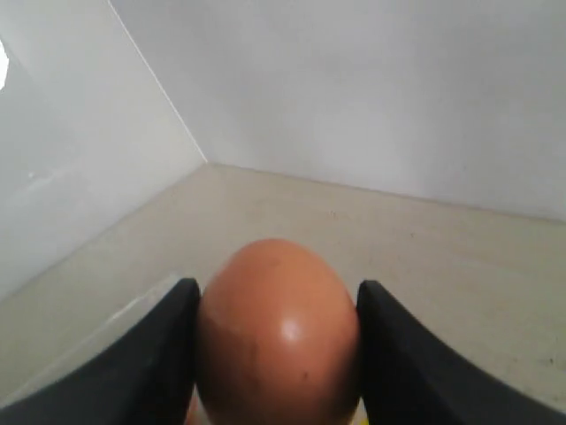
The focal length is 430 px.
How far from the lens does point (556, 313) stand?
0.868ft

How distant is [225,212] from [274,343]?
59.3 cm

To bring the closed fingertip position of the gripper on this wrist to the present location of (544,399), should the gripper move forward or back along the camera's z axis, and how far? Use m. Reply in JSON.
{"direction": "forward", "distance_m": 0.105}

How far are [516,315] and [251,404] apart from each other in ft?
0.807

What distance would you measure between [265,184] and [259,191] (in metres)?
0.019

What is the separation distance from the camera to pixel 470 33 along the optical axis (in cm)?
29.7

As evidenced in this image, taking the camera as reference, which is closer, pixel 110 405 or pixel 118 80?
pixel 110 405

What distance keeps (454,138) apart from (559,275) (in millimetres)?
133

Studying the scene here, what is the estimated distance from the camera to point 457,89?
0.334m

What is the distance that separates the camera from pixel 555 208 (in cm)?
33.1

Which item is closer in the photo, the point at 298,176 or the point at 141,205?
the point at 298,176

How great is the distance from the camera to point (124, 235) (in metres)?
0.827

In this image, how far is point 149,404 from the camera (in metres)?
0.076

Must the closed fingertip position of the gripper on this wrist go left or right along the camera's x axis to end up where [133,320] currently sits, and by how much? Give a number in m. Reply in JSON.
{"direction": "left", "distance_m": 0.135}

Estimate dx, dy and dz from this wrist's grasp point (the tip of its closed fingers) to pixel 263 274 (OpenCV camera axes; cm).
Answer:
(-0.4, -1.4, -2.1)

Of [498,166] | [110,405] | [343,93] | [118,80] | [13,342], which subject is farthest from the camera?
[118,80]

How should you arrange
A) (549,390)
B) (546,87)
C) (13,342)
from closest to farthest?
(549,390) < (546,87) < (13,342)

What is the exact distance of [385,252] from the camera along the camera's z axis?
1.304 feet

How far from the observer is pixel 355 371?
0.323 ft

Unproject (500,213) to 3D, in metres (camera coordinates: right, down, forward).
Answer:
(0.183, 0.017, 0.369)

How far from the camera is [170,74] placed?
80.6cm

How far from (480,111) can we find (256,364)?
303mm

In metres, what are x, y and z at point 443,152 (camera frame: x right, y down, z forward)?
(0.143, -0.037, 0.387)

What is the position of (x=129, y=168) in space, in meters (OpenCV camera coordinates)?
(-0.312, -0.052, 0.897)

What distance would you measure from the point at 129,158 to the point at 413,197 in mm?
631

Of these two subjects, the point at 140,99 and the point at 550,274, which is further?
the point at 140,99

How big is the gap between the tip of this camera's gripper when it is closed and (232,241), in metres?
0.458
